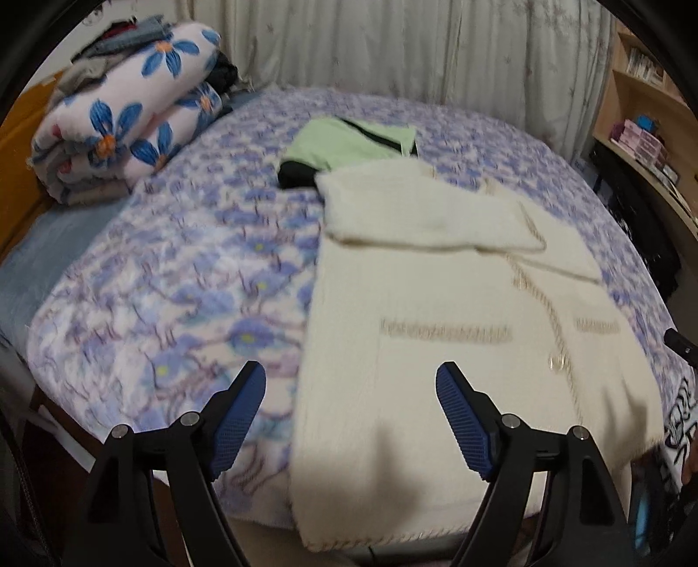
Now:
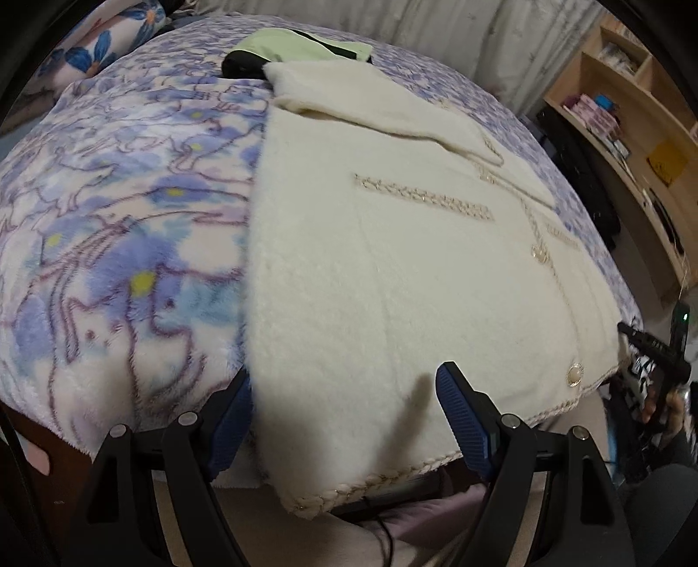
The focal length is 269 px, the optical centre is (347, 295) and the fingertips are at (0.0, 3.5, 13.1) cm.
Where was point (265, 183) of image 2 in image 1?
[312, 337]
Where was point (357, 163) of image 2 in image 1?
[388, 302]
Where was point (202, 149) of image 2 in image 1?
[266, 288]
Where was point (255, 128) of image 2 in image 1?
[308, 263]
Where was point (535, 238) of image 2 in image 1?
[555, 345]
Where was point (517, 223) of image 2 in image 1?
[538, 333]
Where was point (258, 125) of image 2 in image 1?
[311, 258]
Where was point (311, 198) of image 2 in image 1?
[344, 351]
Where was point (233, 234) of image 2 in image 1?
[288, 385]
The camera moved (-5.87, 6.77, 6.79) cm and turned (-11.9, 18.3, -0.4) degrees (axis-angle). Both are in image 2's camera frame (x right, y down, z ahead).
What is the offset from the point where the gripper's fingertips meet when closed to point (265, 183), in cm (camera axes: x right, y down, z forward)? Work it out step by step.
Match in image 1: (312, 337)
Lens distortion: too large to triangulate
Depth ≈ 17.3 cm
Right of the camera ≈ -5.8 cm
Down from the camera ≈ -7.9 cm
Offset = (right, down, depth) − fingertips = (-5.8, -7.9, 17.3) − (0.0, 3.5, 13.1) = (-5.8, -11.4, 4.2) cm
Between the fingers? no
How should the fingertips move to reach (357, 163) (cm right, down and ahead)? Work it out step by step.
Match in image 1: (388, 302)
Lens distortion: too large to triangulate
Depth ≈ 22.0 cm
Right of the camera ≈ 0.9 cm
Down from the camera ≈ -11.8 cm
Offset = (right, down, depth) − fingertips = (0.9, -11.8, 22.0) − (0.0, 3.5, 13.1) = (0.9, -15.3, 8.9) cm
Between the fingers? no
